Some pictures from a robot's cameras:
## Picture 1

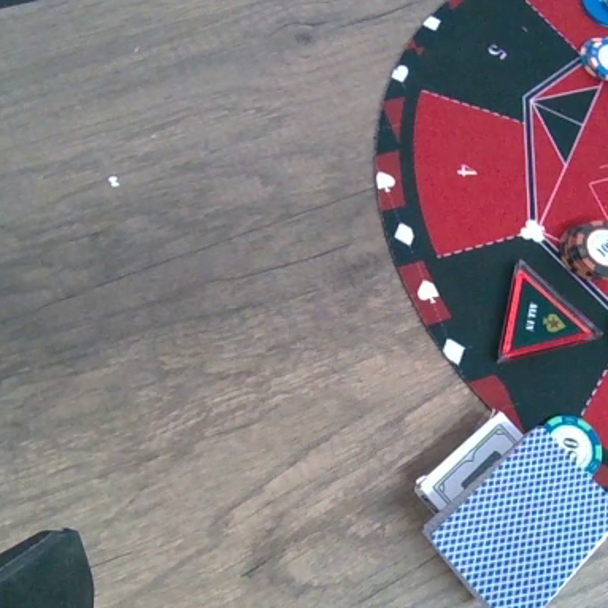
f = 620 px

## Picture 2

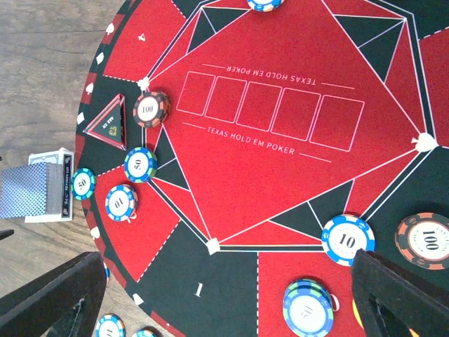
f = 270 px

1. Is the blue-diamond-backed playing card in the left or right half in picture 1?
Right
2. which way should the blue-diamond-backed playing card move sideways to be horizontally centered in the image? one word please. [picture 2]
Right
